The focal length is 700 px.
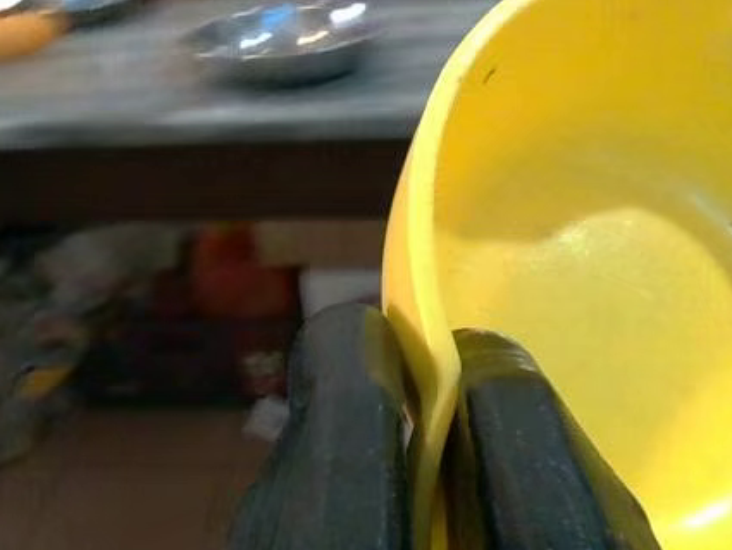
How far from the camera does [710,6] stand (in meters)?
0.130

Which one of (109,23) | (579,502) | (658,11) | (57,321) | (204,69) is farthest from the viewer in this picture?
(57,321)

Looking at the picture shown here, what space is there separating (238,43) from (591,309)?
1.691 feet

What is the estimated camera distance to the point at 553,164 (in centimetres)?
14.8

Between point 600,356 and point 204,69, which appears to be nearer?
point 600,356

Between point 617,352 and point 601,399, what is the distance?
1.1 centimetres

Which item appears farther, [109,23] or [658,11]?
[109,23]

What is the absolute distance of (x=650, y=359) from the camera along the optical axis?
0.150m

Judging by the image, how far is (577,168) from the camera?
0.492 ft

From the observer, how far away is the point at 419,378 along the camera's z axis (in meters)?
0.081

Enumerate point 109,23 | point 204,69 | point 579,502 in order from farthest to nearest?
point 109,23, point 204,69, point 579,502

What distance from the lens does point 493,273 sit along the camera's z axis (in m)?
0.144

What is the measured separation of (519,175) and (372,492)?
99 mm

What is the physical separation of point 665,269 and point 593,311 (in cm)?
2.1

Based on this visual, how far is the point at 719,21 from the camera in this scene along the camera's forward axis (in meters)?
0.135

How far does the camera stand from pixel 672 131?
15.1 centimetres

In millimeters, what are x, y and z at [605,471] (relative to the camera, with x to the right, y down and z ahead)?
(23, 19, 66)

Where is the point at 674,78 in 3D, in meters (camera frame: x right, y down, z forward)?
(0.063, -0.040, 0.144)

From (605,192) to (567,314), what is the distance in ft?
0.094

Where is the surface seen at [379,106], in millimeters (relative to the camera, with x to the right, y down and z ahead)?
(10, -117, 493)

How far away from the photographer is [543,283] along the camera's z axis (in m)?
0.148

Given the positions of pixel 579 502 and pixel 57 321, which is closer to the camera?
pixel 579 502
